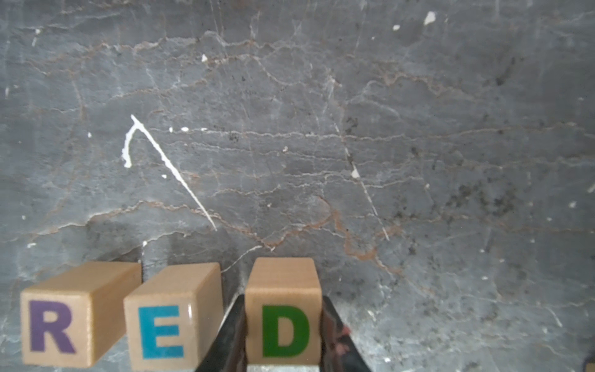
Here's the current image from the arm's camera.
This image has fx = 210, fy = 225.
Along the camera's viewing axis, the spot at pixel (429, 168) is 0.10 metres out.
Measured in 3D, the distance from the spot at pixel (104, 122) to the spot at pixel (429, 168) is 0.16 metres.
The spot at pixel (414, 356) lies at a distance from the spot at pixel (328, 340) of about 0.07 metres.
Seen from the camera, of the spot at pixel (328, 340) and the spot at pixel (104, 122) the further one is the spot at pixel (104, 122).
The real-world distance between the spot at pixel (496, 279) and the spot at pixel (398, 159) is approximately 0.08 metres.
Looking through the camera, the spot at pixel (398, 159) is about 0.10 metres away.
